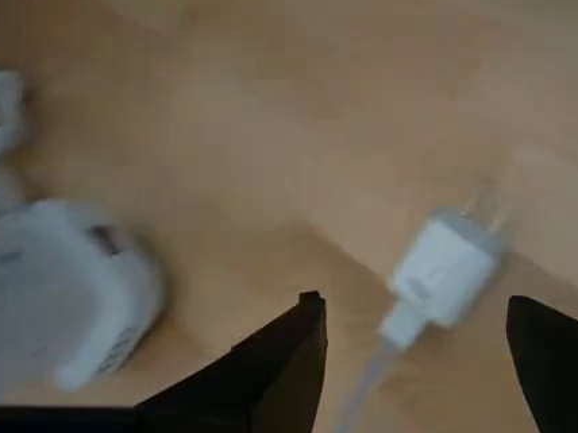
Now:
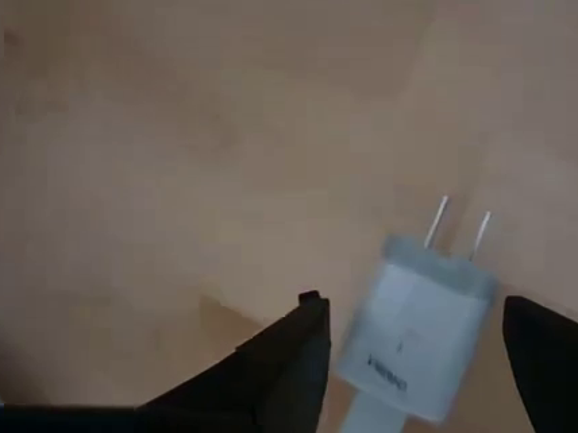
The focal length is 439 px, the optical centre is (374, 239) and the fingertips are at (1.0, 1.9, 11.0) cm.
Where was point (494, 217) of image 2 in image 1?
[515, 202]
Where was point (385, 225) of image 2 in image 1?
[435, 192]
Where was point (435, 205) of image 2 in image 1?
[473, 186]
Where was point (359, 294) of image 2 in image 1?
[408, 234]
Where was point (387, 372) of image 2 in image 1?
[420, 289]
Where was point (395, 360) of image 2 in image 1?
[426, 283]
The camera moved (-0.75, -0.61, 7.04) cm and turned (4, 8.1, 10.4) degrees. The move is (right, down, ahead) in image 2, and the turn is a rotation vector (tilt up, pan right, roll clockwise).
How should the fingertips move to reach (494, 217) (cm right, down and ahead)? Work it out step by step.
Same point in image 1: (515, 202)
Lens distortion: small
Without the rotation = (515, 202) rotated by (-4, -8.1, -10.4) degrees = (443, 215)
Shift in x = 443 − 494 = -51 px
Pixels from centre = 443 − 374 = 69 px
Depth = (focal length × move right − pixels from centre × move ahead) / shift = (439 × (-0.75) − 69 × 7.04) / (-51) = (-329.25 − 485.76) / (-51) = -815.01 / (-51) = 16.0 cm
Right of the camera = (x − centre x) × depth / focal length = (494 − 374) × 16.0 / 439 = 4.4 cm
Down from the camera = (y − centre y) × depth / focal length = (217 − 239) × 16.0 / 439 = -0.8 cm
From the fingertips = (right, down, depth) − fingertips = (4.4, -0.8, 16.0) − (1.0, 1.9, 11.0) = (3.4, -2.7, 5.0) cm
Between the fingers? no
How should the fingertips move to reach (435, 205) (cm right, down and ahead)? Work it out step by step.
Same point in image 1: (473, 186)
Lens distortion: small
Without the rotation = (473, 186) rotated by (-4, -8.1, -10.4) degrees = (401, 207)
Shift in x = 401 − 435 = -34 px
Pixels from centre = 401 − 374 = 27 px
Depth = (focal length × move right − pixels from centre × move ahead) / shift = (439 × (-0.75) − 27 × 7.04) / (-34) = (-329.25 − 190.08) / (-34) = -519.33 / (-34) = 15.3 cm
Right of the camera = (x − centre x) × depth / focal length = (435 − 374) × 15.3 / 439 = 2.1 cm
Down from the camera = (y − centre y) × depth / focal length = (205 − 239) × 15.3 / 439 = -1.2 cm
From the fingertips = (right, down, depth) − fingertips = (2.1, -1.2, 15.3) − (1.0, 1.9, 11.0) = (1.1, -3.1, 4.3) cm
Between the fingers? no
